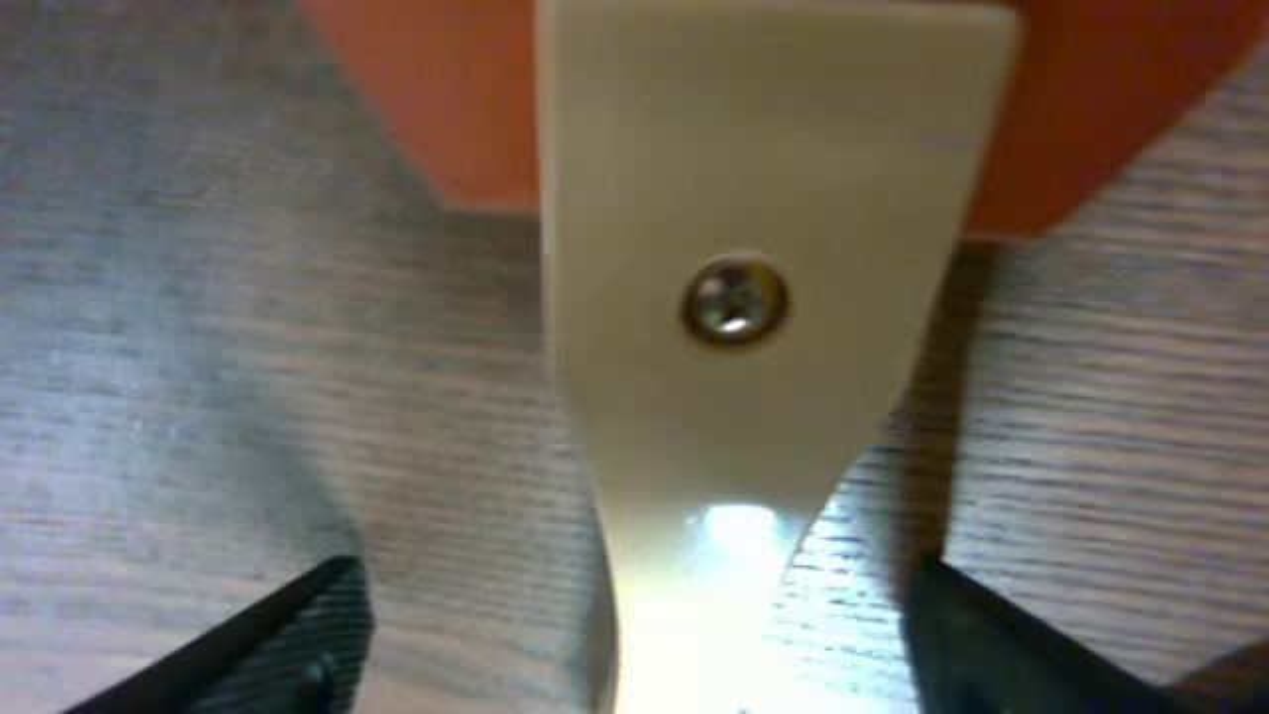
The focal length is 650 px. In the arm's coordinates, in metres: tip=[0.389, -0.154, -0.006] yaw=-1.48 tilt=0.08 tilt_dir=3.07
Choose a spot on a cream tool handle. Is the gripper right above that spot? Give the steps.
Cream tool handle: at (764, 298)
Where the gripper would land: (627, 590)
Error right in the image: about 0.012 m
Error up in the image: about 0.054 m
Image right, in the arm's axes = (cos(yaw), sin(yaw)) = (cos(-1.48), sin(-1.48)) = (0.091, -0.996)
Image up, in the arm's axes = (-sin(yaw), cos(yaw)) = (0.996, 0.091)
Move = error right * image right + error up * image up = 0.012 * (0.091, -0.996) + 0.054 * (0.996, 0.091) = (0.055, -0.007) m
Goal = tip + move = (0.389, -0.154) + (0.055, -0.007) = (0.444, -0.161) m
Distance to move = sqrt(0.055^2 + (-0.007)^2) = 0.055 m
Lined up (within 0.02 m)? 0.055 >= 0.02, so no
